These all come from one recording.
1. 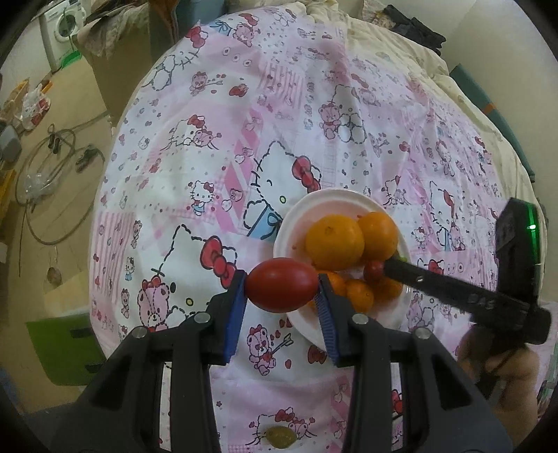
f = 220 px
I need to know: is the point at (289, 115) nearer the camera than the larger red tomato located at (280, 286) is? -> No
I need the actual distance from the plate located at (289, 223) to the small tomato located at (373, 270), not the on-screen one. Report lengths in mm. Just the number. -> 106
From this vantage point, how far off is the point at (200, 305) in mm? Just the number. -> 171
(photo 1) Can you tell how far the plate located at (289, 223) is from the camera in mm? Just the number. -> 225
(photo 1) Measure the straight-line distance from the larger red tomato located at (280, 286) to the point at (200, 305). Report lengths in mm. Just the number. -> 107
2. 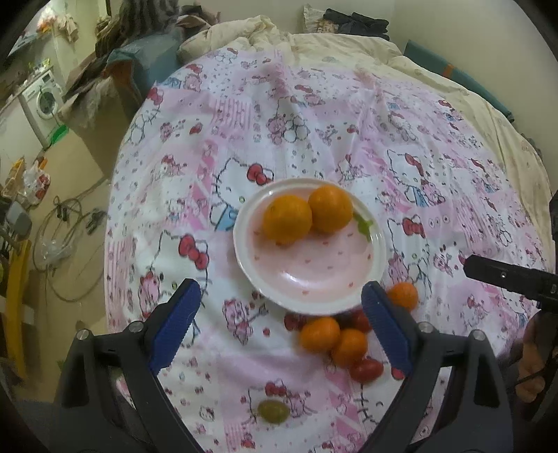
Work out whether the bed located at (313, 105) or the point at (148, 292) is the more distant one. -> bed located at (313, 105)
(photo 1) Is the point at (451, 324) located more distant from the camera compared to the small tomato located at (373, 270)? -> Yes
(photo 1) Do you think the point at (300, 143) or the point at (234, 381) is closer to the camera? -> point at (234, 381)
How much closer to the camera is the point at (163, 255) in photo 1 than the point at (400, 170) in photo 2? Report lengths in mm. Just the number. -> 176
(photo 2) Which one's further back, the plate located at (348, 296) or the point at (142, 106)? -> point at (142, 106)
